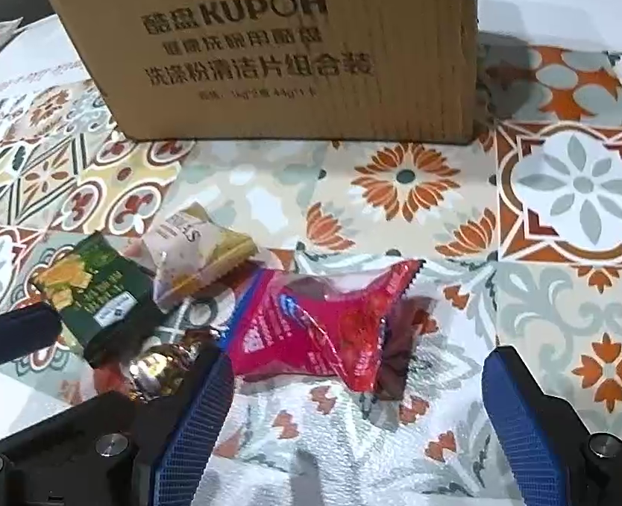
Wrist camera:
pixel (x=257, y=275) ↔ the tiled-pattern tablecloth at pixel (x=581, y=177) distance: 165 millimetres
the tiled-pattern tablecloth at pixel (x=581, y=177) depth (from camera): 199 millimetres
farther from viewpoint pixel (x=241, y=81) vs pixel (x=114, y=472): Pixel (x=241, y=81)
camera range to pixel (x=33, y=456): 98 millimetres
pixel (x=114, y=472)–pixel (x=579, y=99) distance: 287 millimetres
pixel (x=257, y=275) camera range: 206 millimetres
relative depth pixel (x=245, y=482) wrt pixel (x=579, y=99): -78 millimetres
